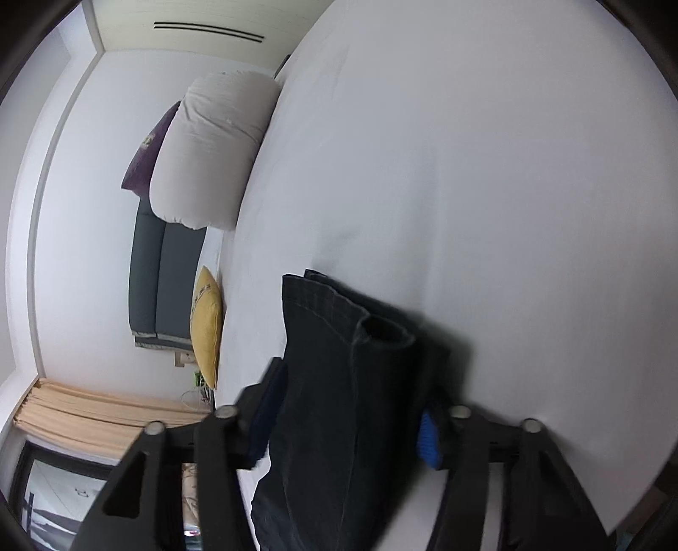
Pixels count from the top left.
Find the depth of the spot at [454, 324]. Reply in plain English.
About 12.2 centimeters.
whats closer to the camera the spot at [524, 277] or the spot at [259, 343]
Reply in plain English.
I'd say the spot at [524, 277].
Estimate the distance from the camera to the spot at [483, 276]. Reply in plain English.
Estimated at 11.0 centimeters.
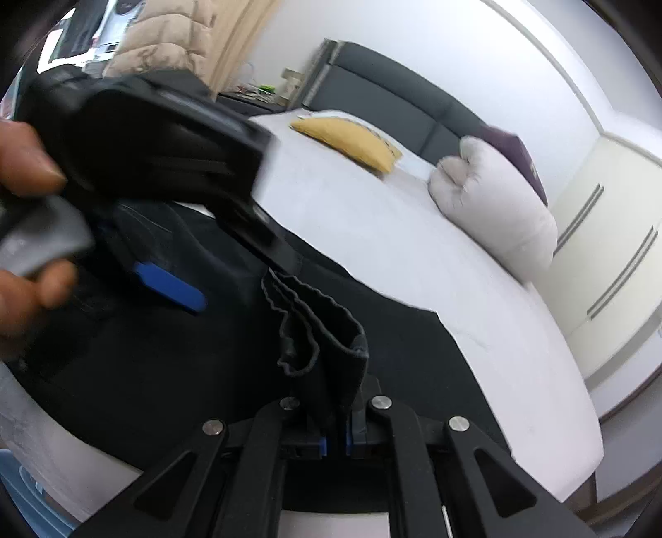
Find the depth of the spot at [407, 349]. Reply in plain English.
About 26.5 centimeters.
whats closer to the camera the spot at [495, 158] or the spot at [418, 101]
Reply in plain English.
I'd say the spot at [495, 158].
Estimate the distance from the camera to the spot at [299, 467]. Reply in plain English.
Estimated at 13.1 centimeters.
